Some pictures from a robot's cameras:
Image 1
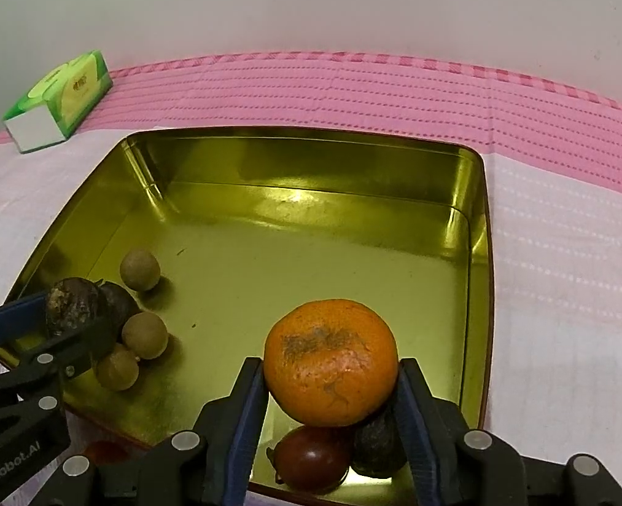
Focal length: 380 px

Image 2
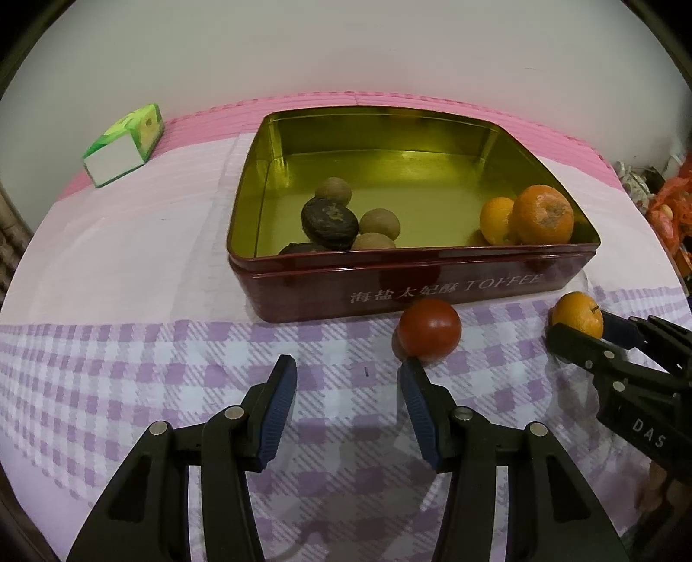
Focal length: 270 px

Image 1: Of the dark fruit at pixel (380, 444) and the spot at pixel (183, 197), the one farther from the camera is the spot at pixel (183, 197).
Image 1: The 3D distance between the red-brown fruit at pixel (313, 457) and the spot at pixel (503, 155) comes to 242mm.
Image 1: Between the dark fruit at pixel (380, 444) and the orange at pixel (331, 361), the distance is 43mm.
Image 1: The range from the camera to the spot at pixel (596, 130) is 265mm.
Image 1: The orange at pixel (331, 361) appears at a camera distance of 101mm.
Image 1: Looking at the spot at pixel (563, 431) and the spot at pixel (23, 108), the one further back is the spot at pixel (23, 108).
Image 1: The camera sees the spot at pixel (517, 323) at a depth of 171mm.
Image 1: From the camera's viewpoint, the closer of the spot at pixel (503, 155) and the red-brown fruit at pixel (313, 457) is the red-brown fruit at pixel (313, 457).
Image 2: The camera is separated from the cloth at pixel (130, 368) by 119mm.
